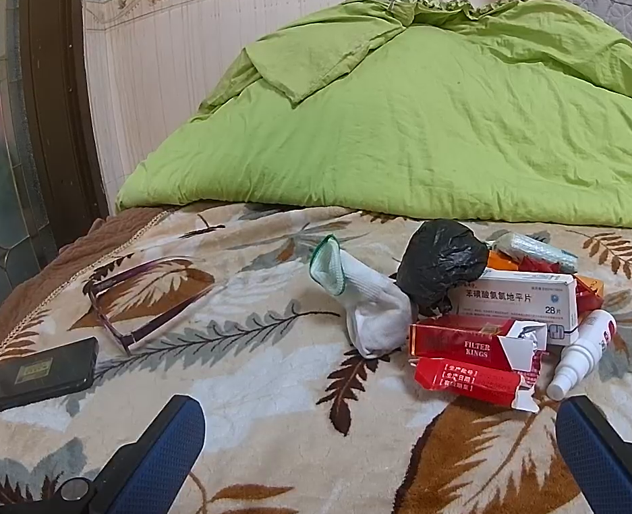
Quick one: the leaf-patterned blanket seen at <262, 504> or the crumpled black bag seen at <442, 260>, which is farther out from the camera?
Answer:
The crumpled black bag is the more distant one.
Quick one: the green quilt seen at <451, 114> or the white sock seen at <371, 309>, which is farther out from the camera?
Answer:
The green quilt is the more distant one.
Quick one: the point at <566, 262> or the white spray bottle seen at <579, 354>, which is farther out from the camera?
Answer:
The point at <566, 262> is the more distant one.
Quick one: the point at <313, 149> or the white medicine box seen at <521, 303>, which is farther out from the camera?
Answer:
The point at <313, 149> is the more distant one.
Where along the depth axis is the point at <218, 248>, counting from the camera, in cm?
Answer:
Roughly 52.1 cm from the viewpoint.
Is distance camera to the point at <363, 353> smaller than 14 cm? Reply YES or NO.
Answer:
NO
